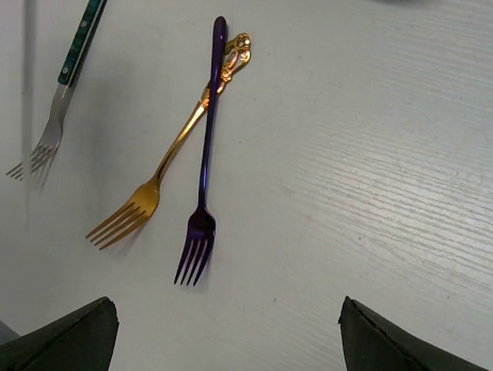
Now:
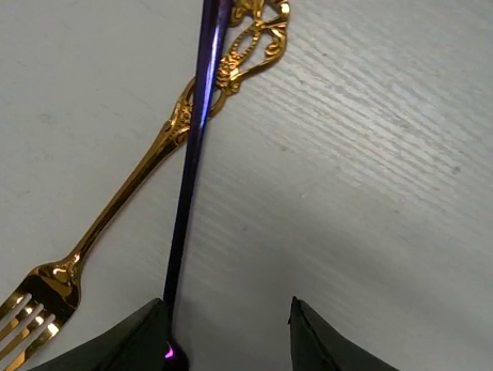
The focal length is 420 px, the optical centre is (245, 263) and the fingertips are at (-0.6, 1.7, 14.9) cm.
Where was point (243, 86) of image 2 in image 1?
[234, 77]
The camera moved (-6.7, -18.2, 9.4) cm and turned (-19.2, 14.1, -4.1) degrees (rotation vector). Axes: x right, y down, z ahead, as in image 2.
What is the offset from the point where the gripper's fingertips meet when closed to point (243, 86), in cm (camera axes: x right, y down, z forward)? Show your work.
Match in image 1: (234, 77)
Lens distortion: small
Without the rotation = (234, 77) rotated by (19.2, -14.1, 4.1) degrees = (134, -148)
Parallax in y = -148 - 86 = -234 px
Pixels from centre = -148 - 263 = -411 px
Depth = (focal length * move down - pixels from centre * move ahead) / parallax = (420 * (-18.2) - (-411) * 9.4) / (-234) = (-7644 - (-3863.4)) / (-234) = -3780.6 / (-234) = 16.2 cm
Right of the camera = (x - centre x) * depth / focal length = (243 - 245) * 16.2 / 420 = -0.1 cm
Down from the camera = (y - centre y) * depth / focal length = (86 - 263) * 16.2 / 420 = -6.8 cm
From the fingertips = (right, down, depth) - fingertips = (-0.1, -6.8, 16.2) - (-0.6, 1.7, 14.9) = (0.5, -8.5, 1.3) cm
Between the fingers? no
